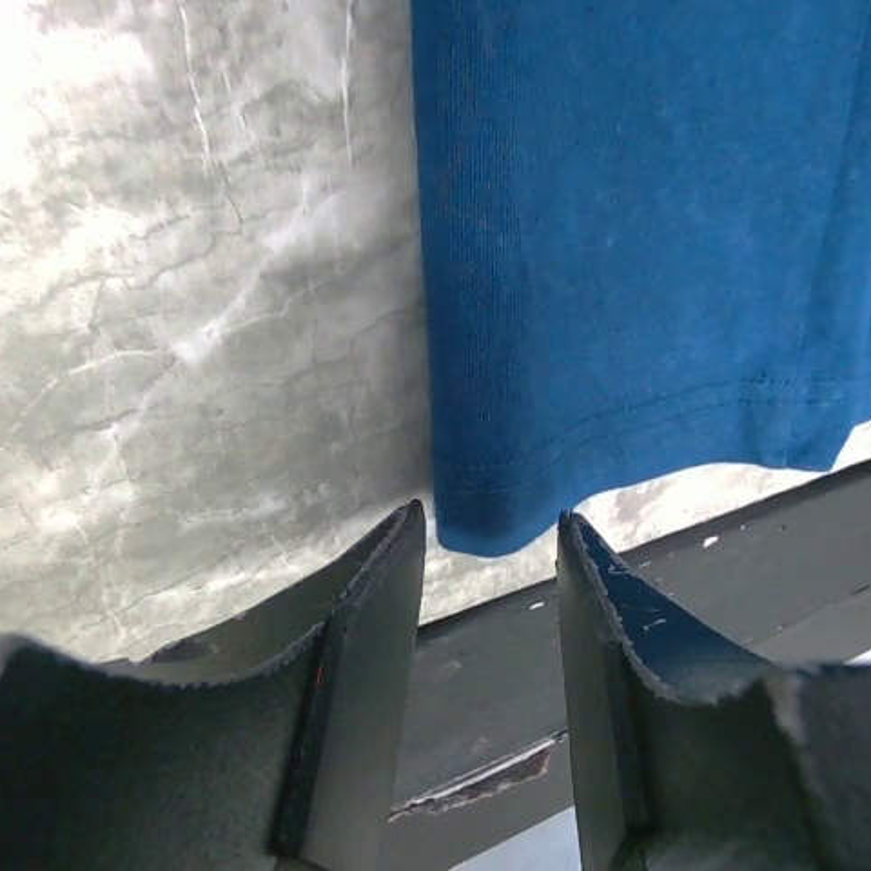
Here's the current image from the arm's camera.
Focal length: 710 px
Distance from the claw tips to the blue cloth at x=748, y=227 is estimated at 4 inches.
